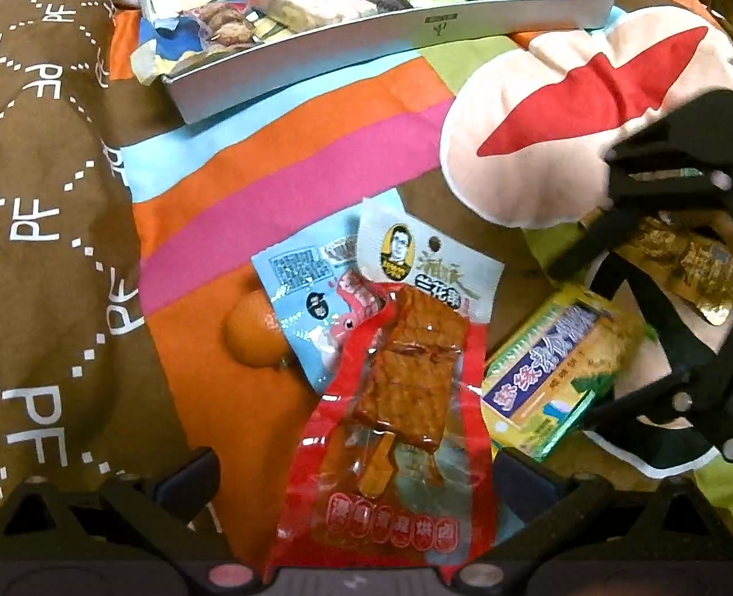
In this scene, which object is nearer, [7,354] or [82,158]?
[7,354]

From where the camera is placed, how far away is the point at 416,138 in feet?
0.721

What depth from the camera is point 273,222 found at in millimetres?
198

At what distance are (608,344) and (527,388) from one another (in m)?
0.045

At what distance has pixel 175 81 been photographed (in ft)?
0.619

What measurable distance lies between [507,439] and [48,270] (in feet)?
0.672

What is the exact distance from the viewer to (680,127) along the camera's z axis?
138 mm

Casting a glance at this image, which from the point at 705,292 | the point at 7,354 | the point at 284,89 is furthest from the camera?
the point at 284,89

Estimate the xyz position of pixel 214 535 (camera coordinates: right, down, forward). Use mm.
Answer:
(-54, 82, 127)

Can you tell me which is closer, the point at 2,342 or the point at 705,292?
the point at 2,342

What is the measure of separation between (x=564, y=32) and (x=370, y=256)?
0.814 feet

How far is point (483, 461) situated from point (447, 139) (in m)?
0.165

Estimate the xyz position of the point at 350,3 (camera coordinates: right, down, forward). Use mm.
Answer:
(-9, -188, 225)

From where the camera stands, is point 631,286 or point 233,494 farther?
point 631,286

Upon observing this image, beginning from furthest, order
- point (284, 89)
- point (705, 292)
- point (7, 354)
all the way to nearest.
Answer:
point (284, 89) > point (705, 292) > point (7, 354)

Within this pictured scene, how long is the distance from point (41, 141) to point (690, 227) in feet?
1.223

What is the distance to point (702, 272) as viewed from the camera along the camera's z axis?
0.188 m

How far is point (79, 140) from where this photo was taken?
0.186m

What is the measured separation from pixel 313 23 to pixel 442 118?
0.348 feet

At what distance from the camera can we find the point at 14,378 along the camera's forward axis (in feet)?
0.395

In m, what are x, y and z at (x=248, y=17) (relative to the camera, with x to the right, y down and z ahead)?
(-0.087, -0.217, 0.267)

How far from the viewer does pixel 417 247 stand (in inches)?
7.30

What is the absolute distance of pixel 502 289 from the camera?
0.206 metres
